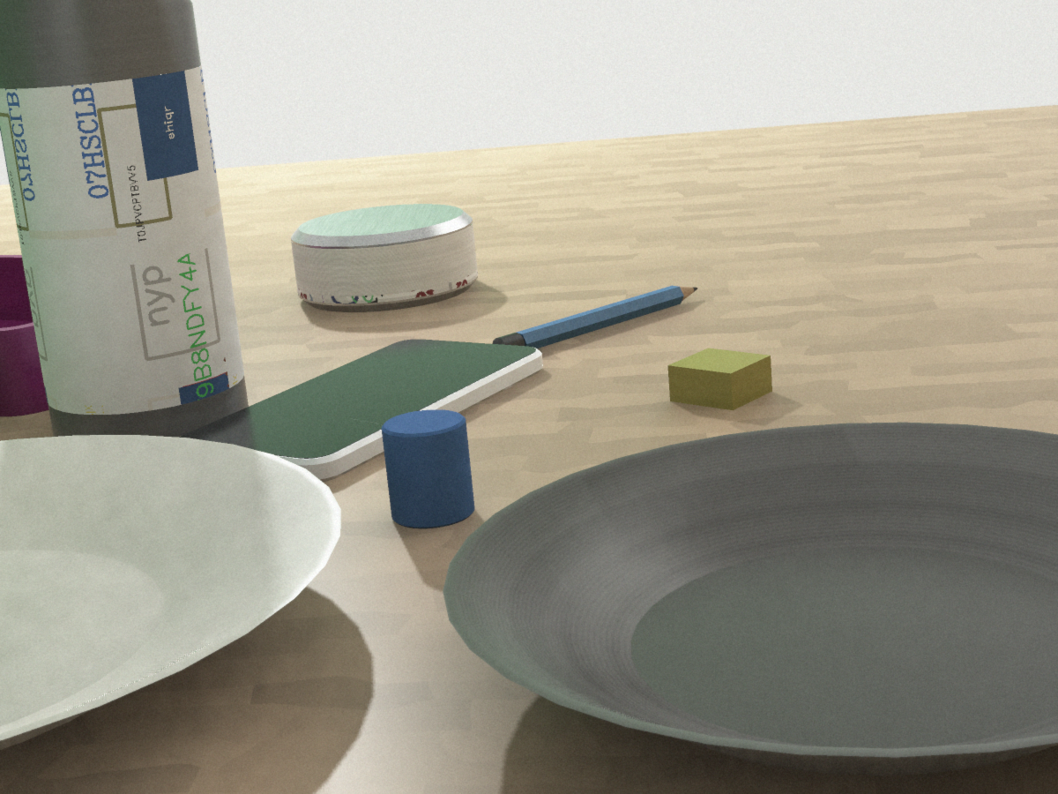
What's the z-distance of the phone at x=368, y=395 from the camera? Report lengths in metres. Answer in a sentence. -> The phone at x=368, y=395 sits about 0.589 m away.
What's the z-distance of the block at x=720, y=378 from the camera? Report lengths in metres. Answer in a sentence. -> The block at x=720, y=378 sits about 0.562 m away.
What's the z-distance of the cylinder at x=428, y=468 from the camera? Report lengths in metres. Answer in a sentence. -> The cylinder at x=428, y=468 sits about 0.472 m away.
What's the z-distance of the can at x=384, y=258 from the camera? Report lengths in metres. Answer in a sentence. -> The can at x=384, y=258 sits about 0.743 m away.
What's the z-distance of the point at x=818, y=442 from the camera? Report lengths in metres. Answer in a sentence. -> The point at x=818, y=442 sits about 0.453 m away.
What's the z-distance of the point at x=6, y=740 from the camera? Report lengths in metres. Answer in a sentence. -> The point at x=6, y=740 sits about 0.354 m away.
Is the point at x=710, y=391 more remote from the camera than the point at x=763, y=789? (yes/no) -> yes
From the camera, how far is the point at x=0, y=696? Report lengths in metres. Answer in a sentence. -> It's roughly 0.385 m from the lens.
